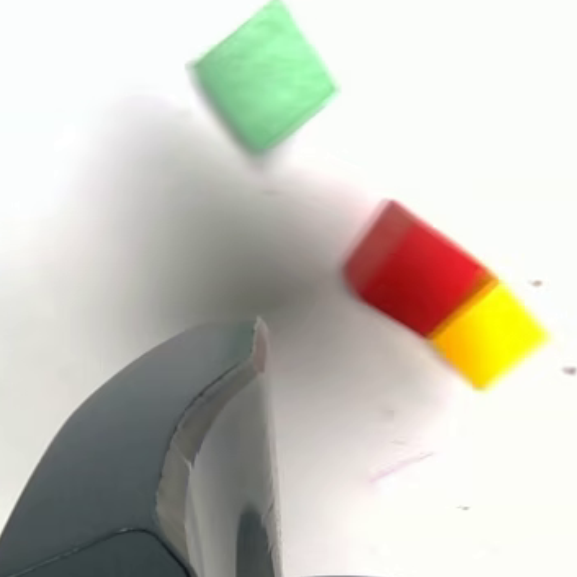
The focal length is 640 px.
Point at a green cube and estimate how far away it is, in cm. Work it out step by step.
Position in the image: (263, 76)
Edges: (218, 117), (310, 44)
Apparent span = √((310 - 218)² + (117 - 44)²) = 117 px
Physical span ≈ 4.1 cm
Distance = focal length · physical span / apparent span = 640 · 4.1 / 117 = 22.4 cm
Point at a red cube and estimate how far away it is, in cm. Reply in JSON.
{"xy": [414, 267], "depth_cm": 26.2}
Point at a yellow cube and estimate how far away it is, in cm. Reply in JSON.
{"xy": [487, 335], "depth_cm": 28.0}
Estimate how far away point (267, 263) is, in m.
0.301
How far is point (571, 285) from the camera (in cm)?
31.4
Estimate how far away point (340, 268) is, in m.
0.304
